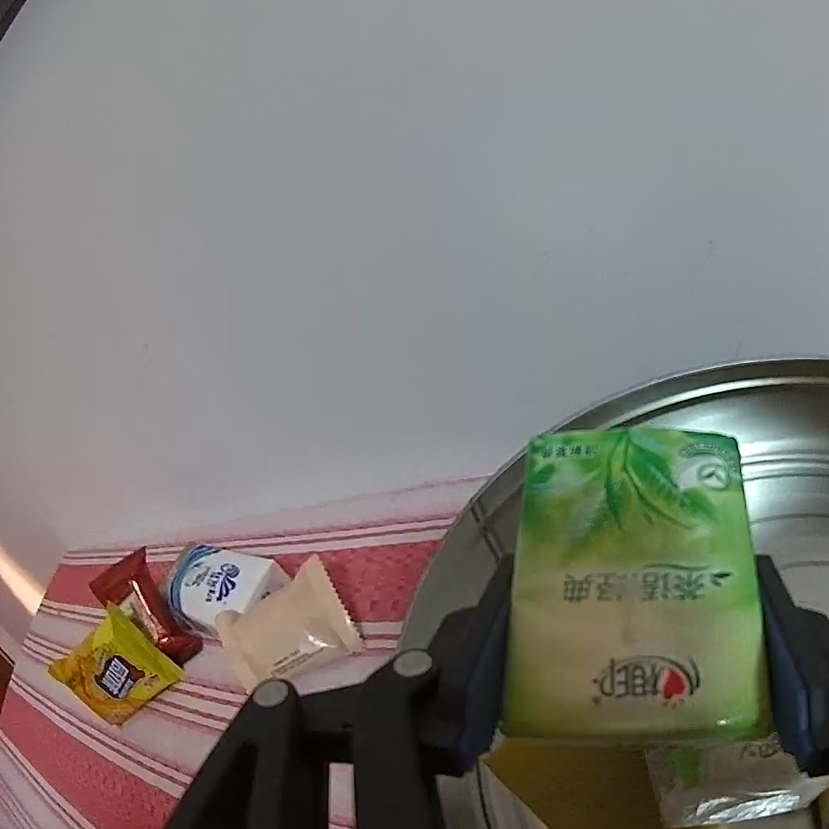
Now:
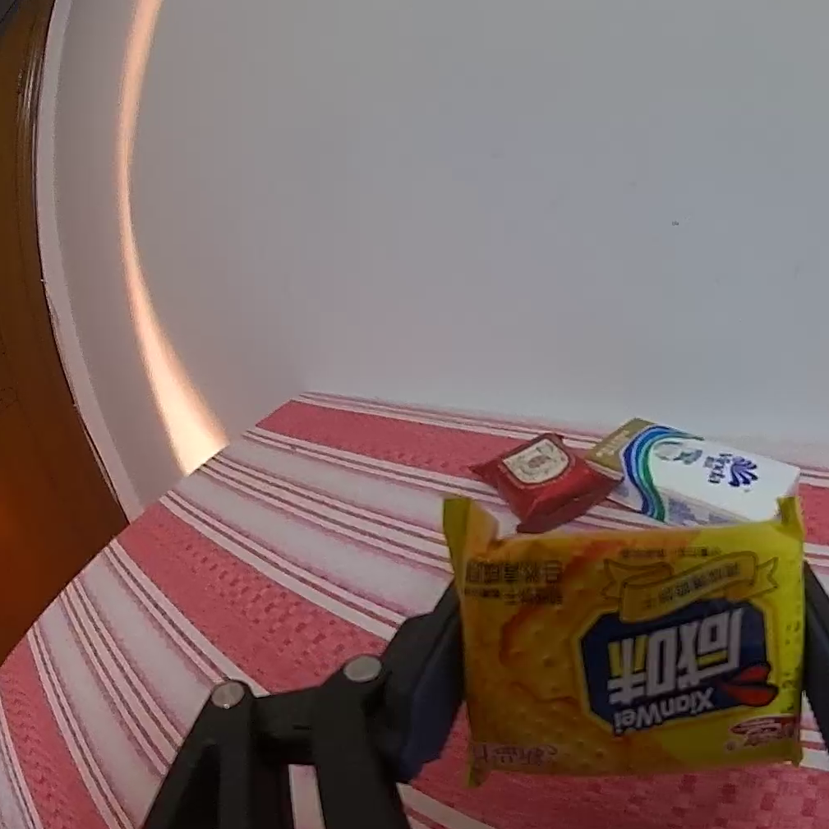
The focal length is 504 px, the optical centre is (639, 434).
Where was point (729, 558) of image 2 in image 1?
moved
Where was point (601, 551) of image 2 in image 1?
moved
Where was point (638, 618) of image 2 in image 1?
moved
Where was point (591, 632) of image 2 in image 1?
moved
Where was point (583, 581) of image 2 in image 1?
moved
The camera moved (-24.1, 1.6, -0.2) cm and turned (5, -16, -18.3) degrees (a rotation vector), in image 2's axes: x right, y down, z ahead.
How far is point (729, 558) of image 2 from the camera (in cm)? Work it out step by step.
Match in image 1: it moved, so can't triangulate
Depth by eye ≈ 9.2 cm
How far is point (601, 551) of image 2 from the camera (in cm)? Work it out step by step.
Match in image 1: it moved, so can't triangulate
Depth by eye ≈ 9.3 cm
